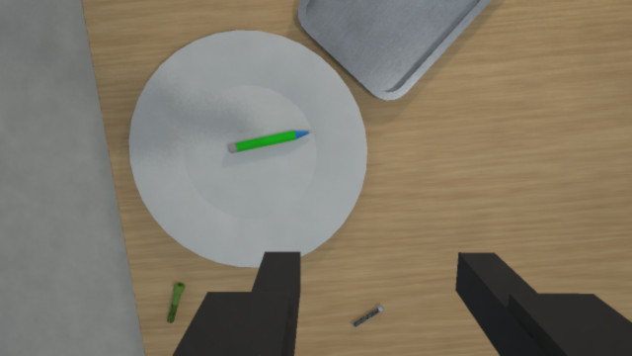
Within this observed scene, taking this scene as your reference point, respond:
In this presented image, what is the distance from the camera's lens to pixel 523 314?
0.106 metres

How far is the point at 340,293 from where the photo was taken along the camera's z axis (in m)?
0.464

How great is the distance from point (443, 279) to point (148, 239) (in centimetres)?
34.0

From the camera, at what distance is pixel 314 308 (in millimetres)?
467

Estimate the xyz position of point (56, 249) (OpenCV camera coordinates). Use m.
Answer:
(-0.757, 0.209, 1.165)

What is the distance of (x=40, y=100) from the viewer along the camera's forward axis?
3.555ft

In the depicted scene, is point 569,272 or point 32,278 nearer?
point 569,272

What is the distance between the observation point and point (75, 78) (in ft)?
3.516

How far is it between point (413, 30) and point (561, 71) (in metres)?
0.161

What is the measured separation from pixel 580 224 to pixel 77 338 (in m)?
1.356

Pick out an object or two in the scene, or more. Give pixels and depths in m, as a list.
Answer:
- plate (254, 183): 0.435 m
- bolt (369, 315): 0.461 m
- pen (267, 140): 0.416 m

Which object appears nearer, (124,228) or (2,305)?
(124,228)

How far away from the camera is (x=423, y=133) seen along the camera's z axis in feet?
1.404

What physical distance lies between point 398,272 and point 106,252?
39.63 inches

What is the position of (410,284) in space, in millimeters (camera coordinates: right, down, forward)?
(109, 123, 461)

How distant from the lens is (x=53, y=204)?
3.737 ft

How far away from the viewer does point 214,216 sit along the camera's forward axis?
44.0 centimetres
